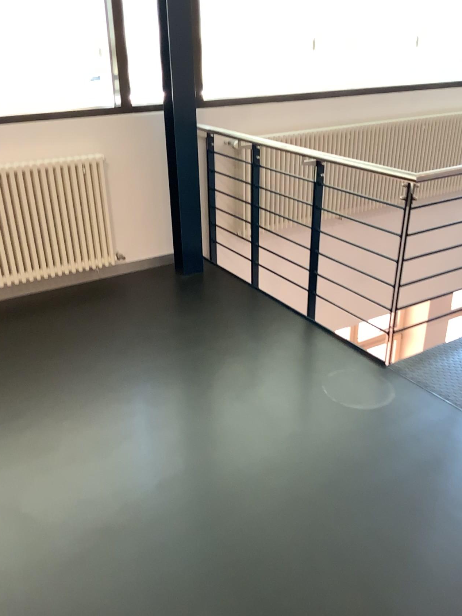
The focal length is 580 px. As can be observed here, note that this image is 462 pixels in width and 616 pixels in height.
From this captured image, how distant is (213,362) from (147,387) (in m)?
0.39

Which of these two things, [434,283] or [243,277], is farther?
[243,277]

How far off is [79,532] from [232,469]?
0.62 m

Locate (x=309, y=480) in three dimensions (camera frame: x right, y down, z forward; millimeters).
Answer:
(301, 665, 2222)

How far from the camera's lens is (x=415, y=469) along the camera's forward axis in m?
2.28

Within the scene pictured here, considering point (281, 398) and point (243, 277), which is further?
point (243, 277)

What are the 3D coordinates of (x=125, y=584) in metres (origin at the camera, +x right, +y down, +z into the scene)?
(-0.33, 0.87, 1.81)

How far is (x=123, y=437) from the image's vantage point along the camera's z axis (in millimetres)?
2491

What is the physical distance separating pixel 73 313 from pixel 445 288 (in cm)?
220

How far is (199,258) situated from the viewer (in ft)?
14.4

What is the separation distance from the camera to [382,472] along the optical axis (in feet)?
7.44

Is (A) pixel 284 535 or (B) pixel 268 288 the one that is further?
(B) pixel 268 288

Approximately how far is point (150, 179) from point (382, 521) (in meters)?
2.89

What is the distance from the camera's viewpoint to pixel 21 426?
8.45 feet

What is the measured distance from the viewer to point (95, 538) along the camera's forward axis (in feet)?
6.54

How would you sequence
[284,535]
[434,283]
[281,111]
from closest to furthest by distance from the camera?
[284,535] < [434,283] < [281,111]

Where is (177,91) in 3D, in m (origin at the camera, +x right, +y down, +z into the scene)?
(-0.35, -1.41, 3.81)

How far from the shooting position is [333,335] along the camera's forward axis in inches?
132

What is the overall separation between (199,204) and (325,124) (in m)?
1.26

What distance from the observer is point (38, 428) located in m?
2.55

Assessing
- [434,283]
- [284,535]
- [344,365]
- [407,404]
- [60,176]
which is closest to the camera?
[284,535]

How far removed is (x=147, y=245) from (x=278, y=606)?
2999 mm

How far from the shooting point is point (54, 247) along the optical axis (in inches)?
151
